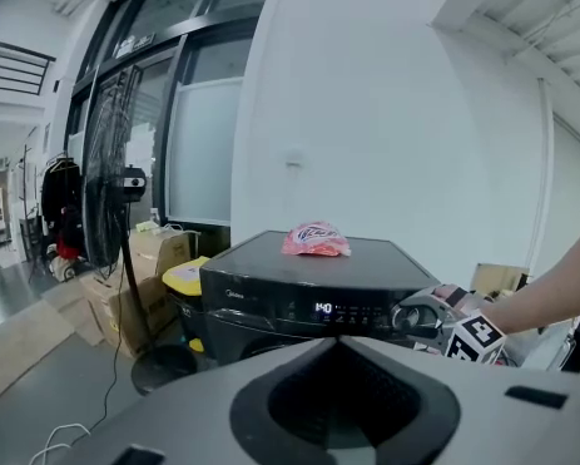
Between the spot at (342, 252) and the spot at (246, 320), what's closest to the camera?
Options: the spot at (342, 252) | the spot at (246, 320)
Answer:
the spot at (246, 320)
How far back from the lens is the spot at (417, 191)?
Options: 827 centimetres | 401 centimetres | 194 centimetres | 94 centimetres
Answer:
94 centimetres
Estimate depth: the spot at (391, 158).
Options: 295 centimetres | 95 centimetres | 167 centimetres | 54 centimetres
Answer:
95 centimetres
Give me the depth of the spot at (164, 315).
Options: 56 centimetres | 122 centimetres | 83 centimetres | 38 centimetres
Answer:
122 centimetres
How far is the spot at (342, 252) to the spot at (417, 191)?
Options: 76 centimetres | 39 centimetres | 149 centimetres
Answer:
76 centimetres
Depth estimate for the spot at (439, 187), please.
Options: 55 centimetres | 34 centimetres | 90 centimetres
Answer:
90 centimetres
How far is the spot at (505, 293) from me, looking through this camera?
Options: 77 centimetres | 156 centimetres
Answer:
77 centimetres
Please determine how far apart the spot at (439, 187) and the spot at (246, 320) are.
Options: 354 centimetres | 206 centimetres | 607 centimetres | 120 centimetres
Answer:
120 centimetres
